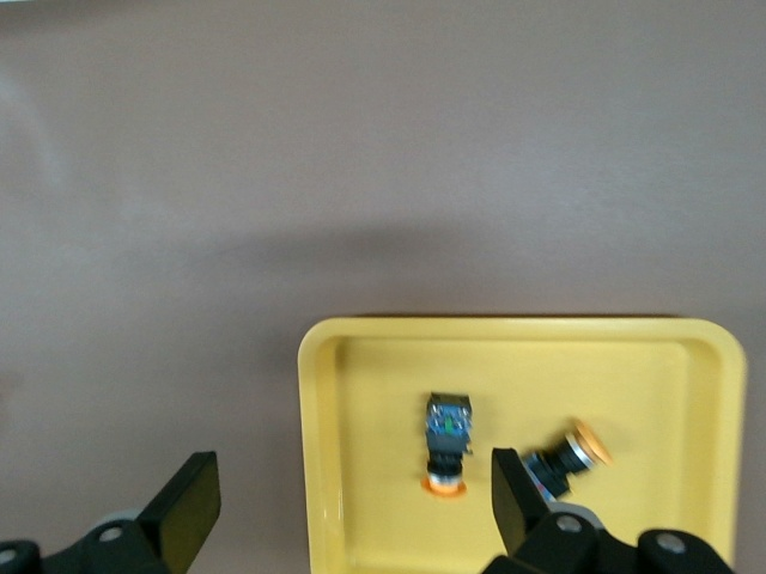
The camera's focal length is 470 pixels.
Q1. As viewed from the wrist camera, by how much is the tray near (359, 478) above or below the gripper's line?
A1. down 14.0cm

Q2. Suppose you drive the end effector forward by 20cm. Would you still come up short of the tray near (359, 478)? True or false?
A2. true

